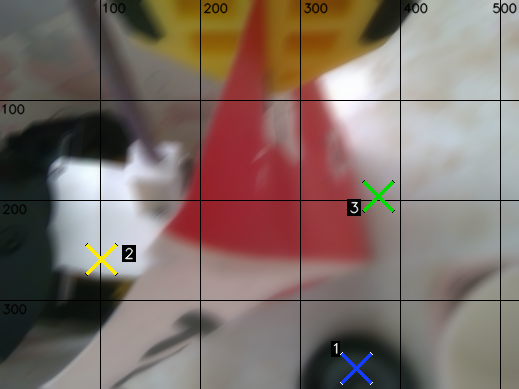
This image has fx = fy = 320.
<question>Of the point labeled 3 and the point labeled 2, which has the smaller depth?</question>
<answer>It's the point labeled 2.</answer>
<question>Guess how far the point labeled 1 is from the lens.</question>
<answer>25.4 centimeters or so.</answer>
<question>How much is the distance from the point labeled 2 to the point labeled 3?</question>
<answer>Somewhere around 22.4 centimeters.</answer>
